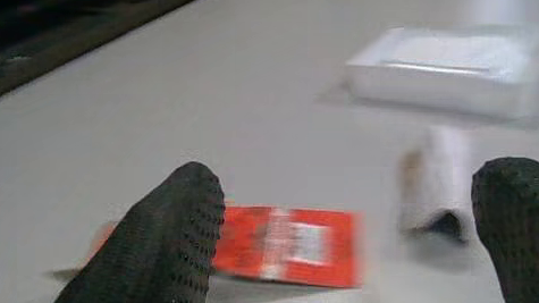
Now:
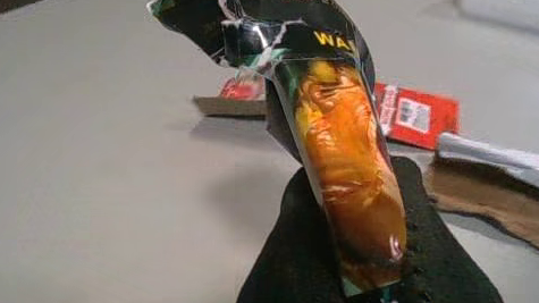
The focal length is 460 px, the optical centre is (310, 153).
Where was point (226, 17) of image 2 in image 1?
moved
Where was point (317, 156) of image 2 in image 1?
moved
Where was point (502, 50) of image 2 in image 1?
[396, 136]
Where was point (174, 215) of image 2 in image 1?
out of view
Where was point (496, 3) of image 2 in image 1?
[385, 85]
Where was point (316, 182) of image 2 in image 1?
on the gripper
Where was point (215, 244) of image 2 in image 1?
out of view
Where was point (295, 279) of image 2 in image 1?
on the gripper
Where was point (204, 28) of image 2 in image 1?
moved
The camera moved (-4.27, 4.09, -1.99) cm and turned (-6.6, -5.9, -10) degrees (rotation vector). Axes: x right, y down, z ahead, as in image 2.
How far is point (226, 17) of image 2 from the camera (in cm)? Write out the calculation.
Same point in image 1: it moved, so can't triangulate
Estimated depth: about 7.6 cm
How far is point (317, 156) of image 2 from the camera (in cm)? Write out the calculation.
Same point in image 1: it moved, so can't triangulate
Estimated depth: about 6.6 cm
